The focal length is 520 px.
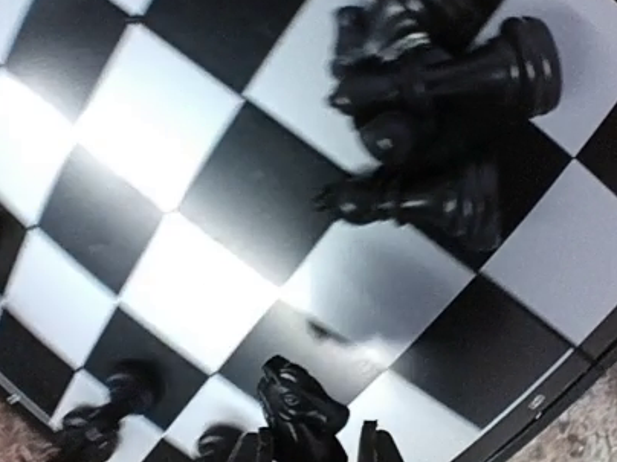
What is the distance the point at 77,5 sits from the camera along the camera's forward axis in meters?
0.108

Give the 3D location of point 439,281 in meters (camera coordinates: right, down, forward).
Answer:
(0.029, 0.011, 0.112)

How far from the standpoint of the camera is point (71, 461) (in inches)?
5.28

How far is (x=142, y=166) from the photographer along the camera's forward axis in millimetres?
118

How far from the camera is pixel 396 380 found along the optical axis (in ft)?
0.403

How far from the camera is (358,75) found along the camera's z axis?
8.8cm

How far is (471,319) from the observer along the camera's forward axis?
0.114 m

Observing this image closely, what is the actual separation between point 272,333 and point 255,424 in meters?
0.030

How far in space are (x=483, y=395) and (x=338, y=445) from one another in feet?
0.157

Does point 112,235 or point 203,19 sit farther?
point 112,235

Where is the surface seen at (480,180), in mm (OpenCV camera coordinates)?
(30, -9, 88)

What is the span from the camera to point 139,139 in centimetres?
11.6

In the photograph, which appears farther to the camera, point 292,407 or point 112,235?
point 112,235

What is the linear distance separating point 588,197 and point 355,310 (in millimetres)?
58

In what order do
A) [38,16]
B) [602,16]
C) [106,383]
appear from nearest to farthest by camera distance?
[602,16] < [38,16] < [106,383]

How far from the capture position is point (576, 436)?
137 mm

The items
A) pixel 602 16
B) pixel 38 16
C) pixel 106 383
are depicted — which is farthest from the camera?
pixel 106 383

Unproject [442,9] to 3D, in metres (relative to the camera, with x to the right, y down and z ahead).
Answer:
(0.023, -0.037, 0.081)

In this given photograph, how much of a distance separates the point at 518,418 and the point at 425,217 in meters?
0.064

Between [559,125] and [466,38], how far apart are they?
27 millimetres

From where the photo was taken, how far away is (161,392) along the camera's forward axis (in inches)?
5.45

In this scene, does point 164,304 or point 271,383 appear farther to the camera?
point 164,304
